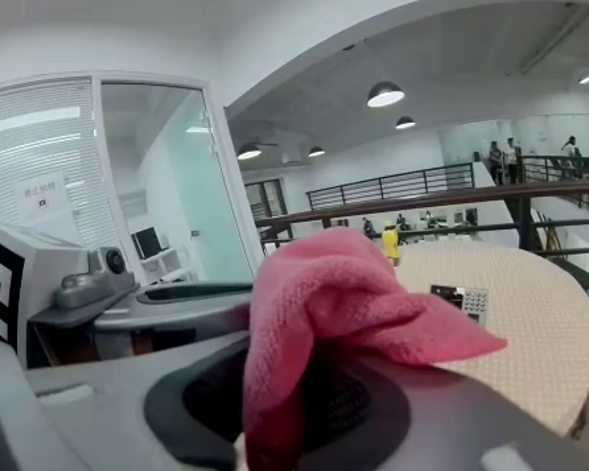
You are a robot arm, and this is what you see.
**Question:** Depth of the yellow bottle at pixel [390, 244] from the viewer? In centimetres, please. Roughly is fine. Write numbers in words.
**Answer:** Ninety-four centimetres

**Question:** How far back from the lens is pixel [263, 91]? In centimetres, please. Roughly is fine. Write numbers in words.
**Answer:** One hundred seventy-five centimetres

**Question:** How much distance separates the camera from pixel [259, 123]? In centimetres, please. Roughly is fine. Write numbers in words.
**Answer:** Five hundred forty-nine centimetres

